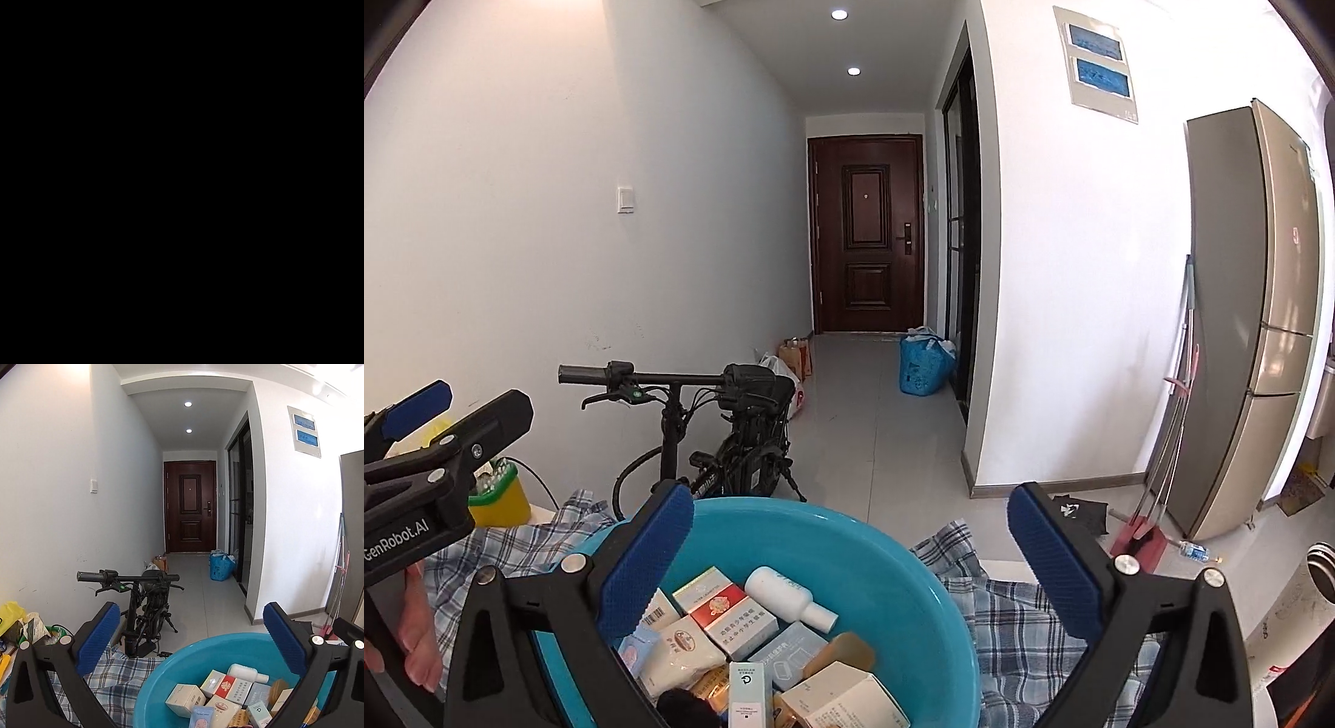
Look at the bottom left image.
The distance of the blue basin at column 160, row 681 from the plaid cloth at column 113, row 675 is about 0.144 meters.
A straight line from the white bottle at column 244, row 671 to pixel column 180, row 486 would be 3.976 meters long.
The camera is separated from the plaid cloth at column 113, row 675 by 0.279 meters.
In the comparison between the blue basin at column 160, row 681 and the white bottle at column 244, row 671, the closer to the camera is the blue basin.
